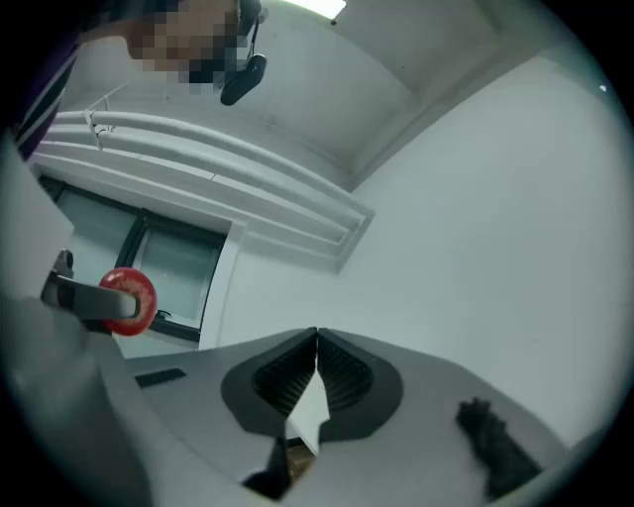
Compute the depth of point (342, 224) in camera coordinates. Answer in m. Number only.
1.383
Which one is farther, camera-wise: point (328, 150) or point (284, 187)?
point (328, 150)
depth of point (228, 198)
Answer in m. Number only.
1.097
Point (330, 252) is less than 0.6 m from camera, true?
nope
